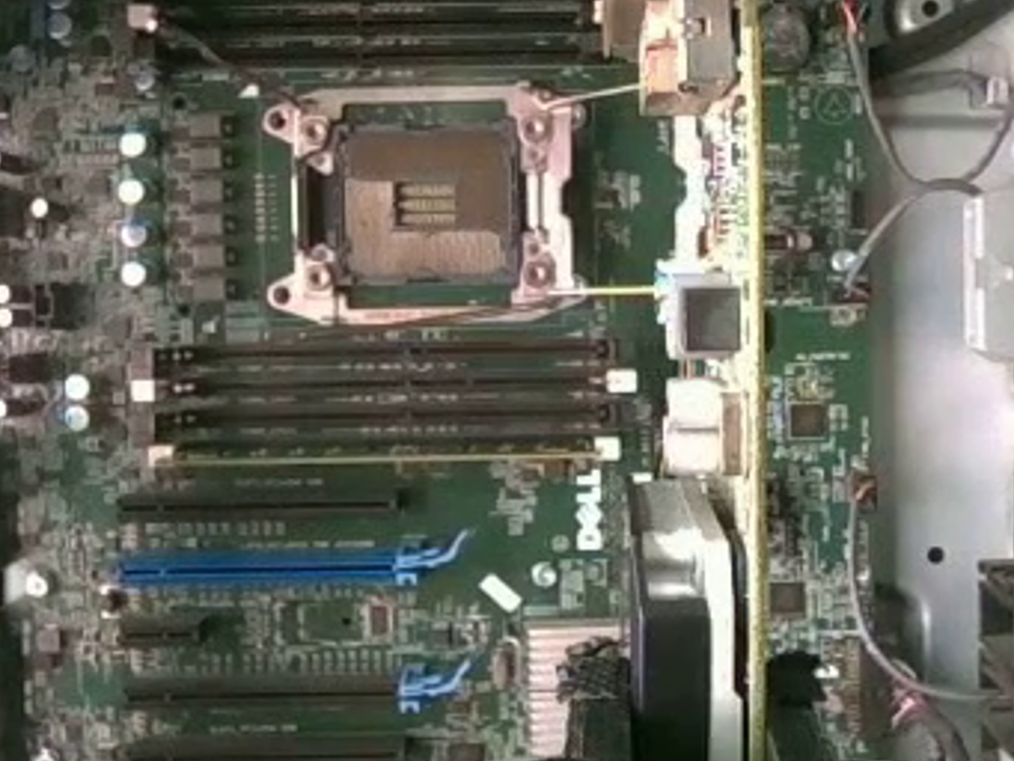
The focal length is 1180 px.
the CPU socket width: 3.4 in
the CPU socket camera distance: 14.8 in
